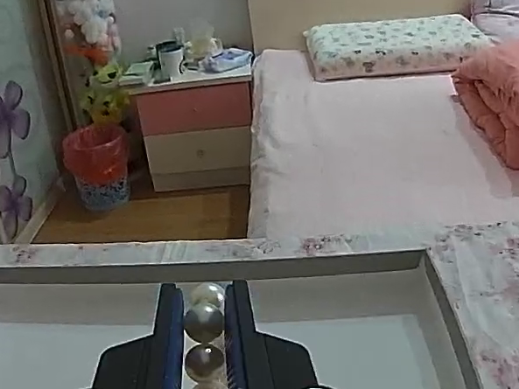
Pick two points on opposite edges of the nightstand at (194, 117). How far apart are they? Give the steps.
Physical size ≈ 46.2 cm
Edge pixels: (190, 70), (200, 187)
Size in the image = √((200 - 190)² + (187 - 70)²) = 117 px
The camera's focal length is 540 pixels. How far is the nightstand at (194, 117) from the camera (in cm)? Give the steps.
Depth = focal length · physical size / size in the image = 540 · 46.2 / 117 = 213.2 cm
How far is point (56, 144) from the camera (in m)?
2.298
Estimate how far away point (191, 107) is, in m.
2.013
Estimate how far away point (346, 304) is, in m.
0.337
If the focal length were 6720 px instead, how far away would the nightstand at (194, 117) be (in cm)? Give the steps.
Depth = focal length · physical size / size in the image = 6720 · 46.2 / 117 = 2653.5 cm
